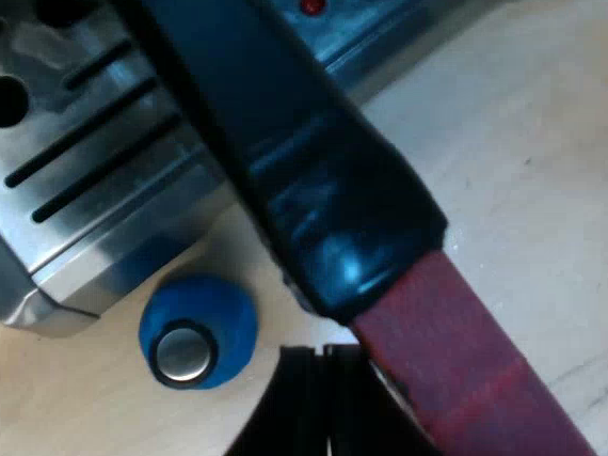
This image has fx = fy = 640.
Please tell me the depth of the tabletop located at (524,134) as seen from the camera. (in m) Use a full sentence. The tabletop located at (524,134) is at a depth of 0.313 m.
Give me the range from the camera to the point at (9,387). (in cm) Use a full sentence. The estimated depth of the point at (9,387) from the camera is 28.2 cm.
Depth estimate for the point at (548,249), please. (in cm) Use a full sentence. The point at (548,249) is at a depth of 31.3 cm.
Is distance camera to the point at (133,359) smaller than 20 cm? Nope
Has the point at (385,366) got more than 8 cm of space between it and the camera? Yep
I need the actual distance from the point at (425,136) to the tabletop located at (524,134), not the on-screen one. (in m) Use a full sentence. A straight line from the point at (425,136) to the tabletop located at (524,134) would be 0.049 m long.
